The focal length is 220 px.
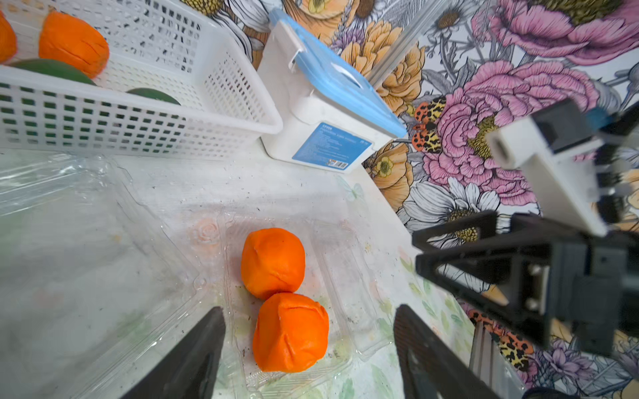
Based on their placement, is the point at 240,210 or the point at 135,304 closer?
the point at 135,304

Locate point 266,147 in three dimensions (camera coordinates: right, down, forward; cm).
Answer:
(-9.2, -8.4, 44.2)

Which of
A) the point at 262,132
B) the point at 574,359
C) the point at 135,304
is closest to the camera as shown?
the point at 135,304

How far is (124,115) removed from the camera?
0.215 meters

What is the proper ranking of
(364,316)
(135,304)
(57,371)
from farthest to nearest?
(364,316) → (135,304) → (57,371)

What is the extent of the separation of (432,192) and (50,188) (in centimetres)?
76.5

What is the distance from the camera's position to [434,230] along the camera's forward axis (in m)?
0.230

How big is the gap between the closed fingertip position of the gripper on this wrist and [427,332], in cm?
4.4

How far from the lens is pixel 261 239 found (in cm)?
25.9

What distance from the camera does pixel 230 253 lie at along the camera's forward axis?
274 millimetres

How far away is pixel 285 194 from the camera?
40.5 centimetres

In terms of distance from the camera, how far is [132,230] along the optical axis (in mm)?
224

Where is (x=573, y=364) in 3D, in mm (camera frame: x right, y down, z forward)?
(598, 368, 513)

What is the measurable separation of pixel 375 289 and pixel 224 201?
299 mm

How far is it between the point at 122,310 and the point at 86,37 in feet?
0.921

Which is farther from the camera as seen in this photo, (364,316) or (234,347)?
(364,316)

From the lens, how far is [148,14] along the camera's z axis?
0.341 m

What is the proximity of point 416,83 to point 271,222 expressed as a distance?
2.076 feet

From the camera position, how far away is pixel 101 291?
0.184 metres

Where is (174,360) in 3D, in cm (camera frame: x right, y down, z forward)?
(-4.1, 4.7, 6.7)

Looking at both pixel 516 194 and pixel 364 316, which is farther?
pixel 516 194

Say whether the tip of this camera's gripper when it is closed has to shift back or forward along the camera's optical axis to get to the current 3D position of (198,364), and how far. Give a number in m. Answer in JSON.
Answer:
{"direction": "back", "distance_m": 0.021}

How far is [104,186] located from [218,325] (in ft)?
0.762

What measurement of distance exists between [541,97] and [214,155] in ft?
2.377

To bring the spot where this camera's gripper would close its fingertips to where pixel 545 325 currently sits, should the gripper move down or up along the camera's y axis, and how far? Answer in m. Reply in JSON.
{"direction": "down", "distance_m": 0.025}

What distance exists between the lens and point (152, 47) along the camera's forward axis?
0.370 metres

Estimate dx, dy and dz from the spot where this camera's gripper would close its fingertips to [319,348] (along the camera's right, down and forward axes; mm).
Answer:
(6, 87, 117)
